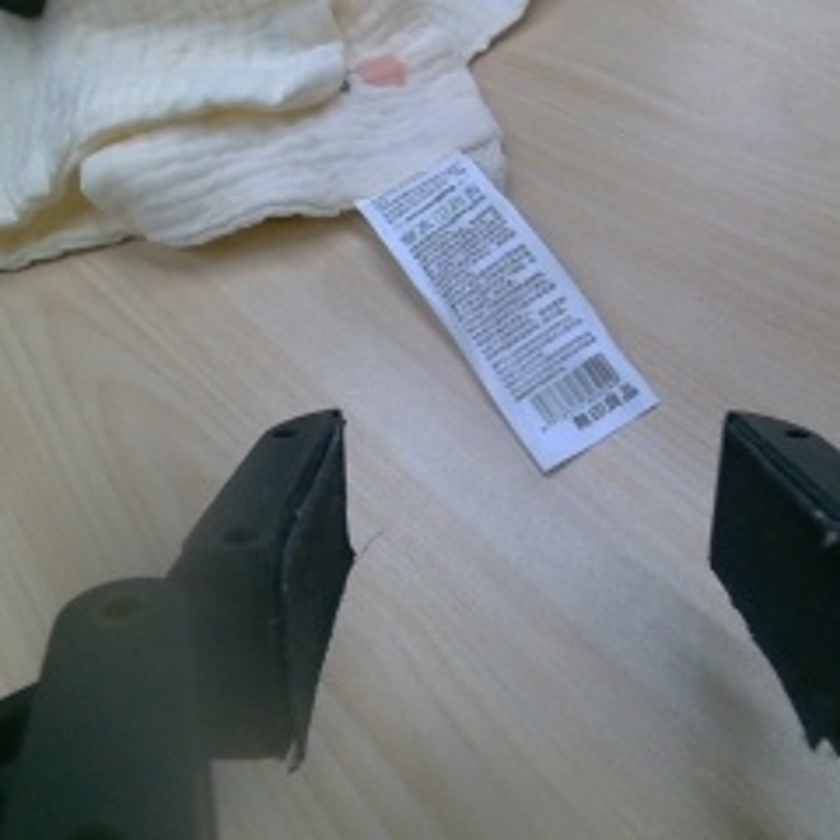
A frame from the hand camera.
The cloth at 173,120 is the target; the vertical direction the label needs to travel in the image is up.
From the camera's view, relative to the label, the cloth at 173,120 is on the left.
